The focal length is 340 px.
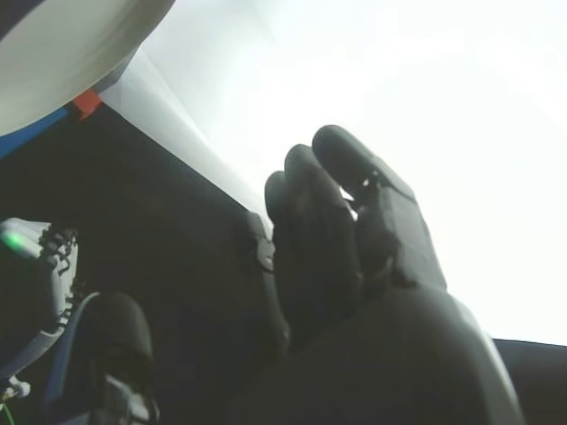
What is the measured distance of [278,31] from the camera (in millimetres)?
414

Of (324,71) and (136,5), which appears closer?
(136,5)

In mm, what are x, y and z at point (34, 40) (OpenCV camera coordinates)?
(-180, -124, 254)

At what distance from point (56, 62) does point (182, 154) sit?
1.093 feet

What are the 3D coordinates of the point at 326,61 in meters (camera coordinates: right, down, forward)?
(0.052, -0.181, 0.425)

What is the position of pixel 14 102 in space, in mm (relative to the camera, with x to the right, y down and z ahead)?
(-218, -89, 283)

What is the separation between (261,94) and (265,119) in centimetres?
4.0

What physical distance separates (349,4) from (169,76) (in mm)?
269

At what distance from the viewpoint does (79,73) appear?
1.056 feet

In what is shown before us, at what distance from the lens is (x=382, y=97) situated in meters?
0.435

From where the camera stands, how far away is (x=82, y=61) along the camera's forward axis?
0.318 m

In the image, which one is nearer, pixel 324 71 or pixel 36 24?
pixel 36 24

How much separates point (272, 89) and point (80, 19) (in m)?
0.245

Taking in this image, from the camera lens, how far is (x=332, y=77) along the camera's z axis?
437 millimetres

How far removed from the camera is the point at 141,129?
59.4cm

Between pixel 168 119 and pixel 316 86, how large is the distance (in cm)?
25.4

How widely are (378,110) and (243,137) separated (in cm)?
21.3

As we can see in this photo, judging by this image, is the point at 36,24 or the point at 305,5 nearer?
the point at 36,24

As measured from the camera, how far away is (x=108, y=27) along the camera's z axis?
0.312 m

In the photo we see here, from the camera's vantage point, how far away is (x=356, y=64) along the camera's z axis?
0.416 metres

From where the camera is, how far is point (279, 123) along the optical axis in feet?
1.689
